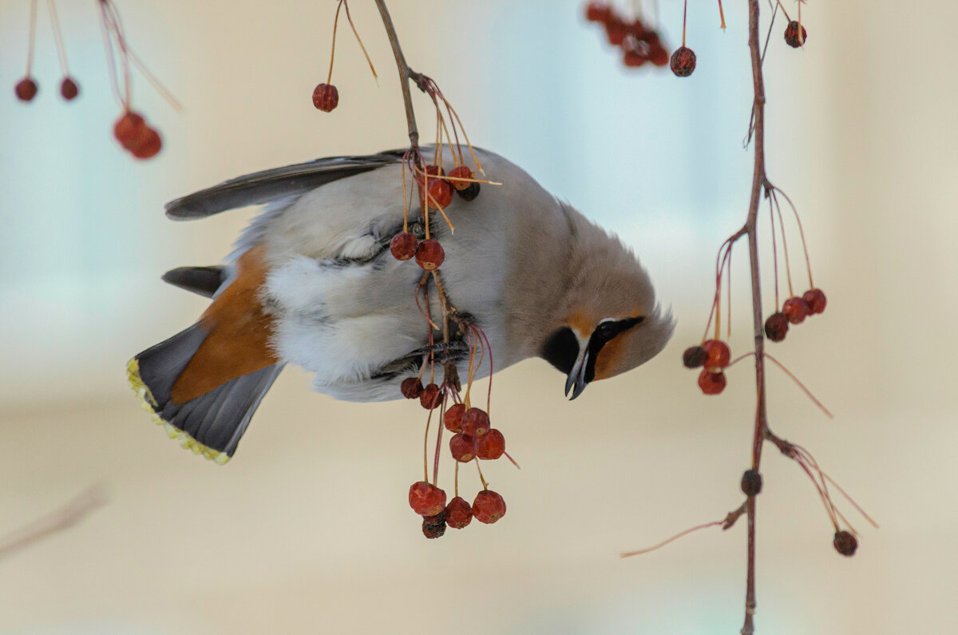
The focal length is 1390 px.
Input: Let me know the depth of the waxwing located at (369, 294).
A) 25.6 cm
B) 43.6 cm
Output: B) 43.6 cm
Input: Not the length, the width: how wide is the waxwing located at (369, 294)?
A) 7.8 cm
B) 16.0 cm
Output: A) 7.8 cm
